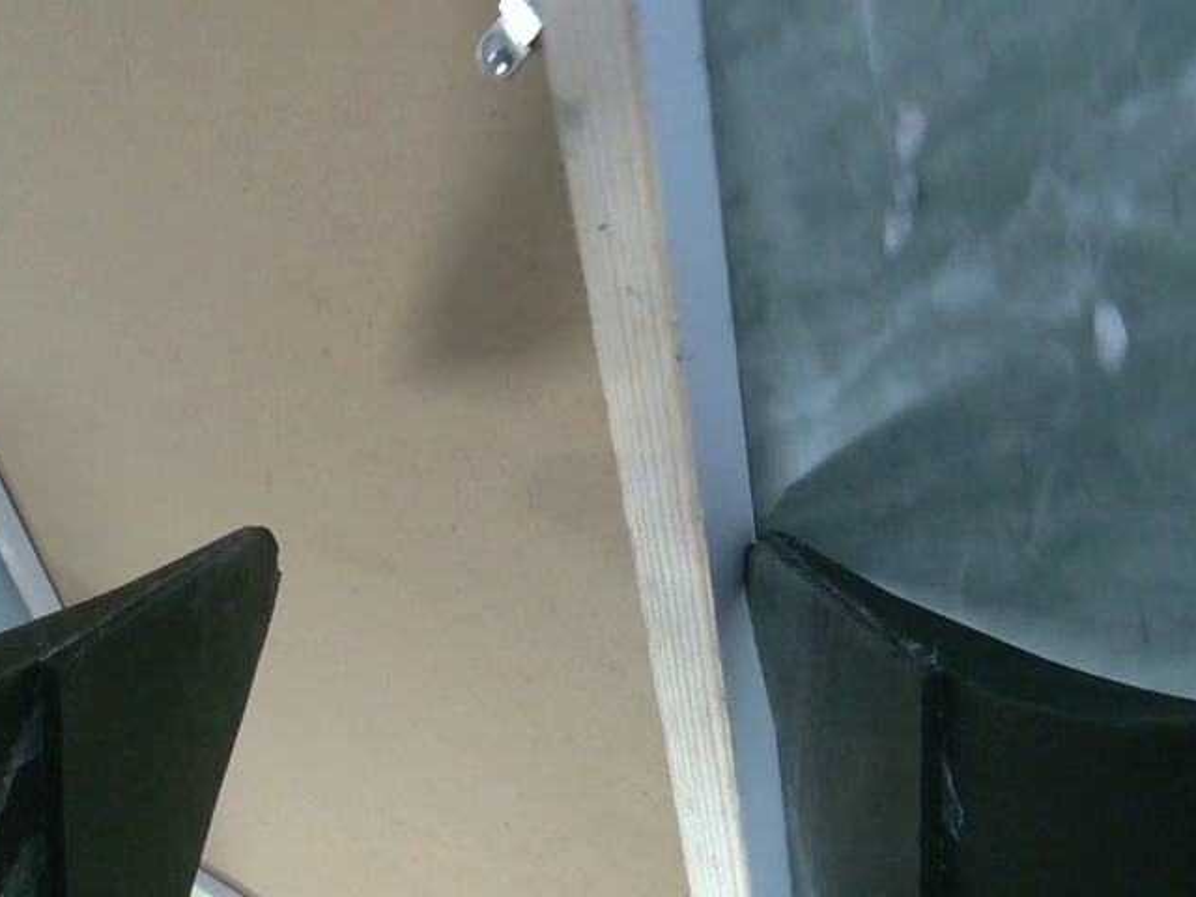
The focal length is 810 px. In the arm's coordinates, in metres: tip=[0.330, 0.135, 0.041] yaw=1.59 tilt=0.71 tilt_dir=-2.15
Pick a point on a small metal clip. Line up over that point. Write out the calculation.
Small metal clip: at (507, 42)
Where the gripper would land: (591, 483)
Gap right in the image ≈ -0.016 m
Gap up in the image ≈ 0.082 m
Image right, in the arm's axes = (cos(yaw), sin(yaw)) = (cos(1.59), sin(1.59)) = (-0.019, 1.000)
Image up, in the arm's axes = (-sin(yaw), cos(yaw)) = (-1.000, -0.019)
Move = gap right * image right + gap up * image up = -0.016 * (-0.019, 1.000) + 0.082 * (-1.000, -0.019) = (-0.082, -0.018) m
New position = tip + move = (0.330, 0.135) + (-0.082, -0.018) = (0.248, 0.117) m
Distance to move = sqrt((-0.082)^2 + (-0.018)^2) = 0.084 m
Lined up already (within 0.02 m)? 0.084 >= 0.02, so no
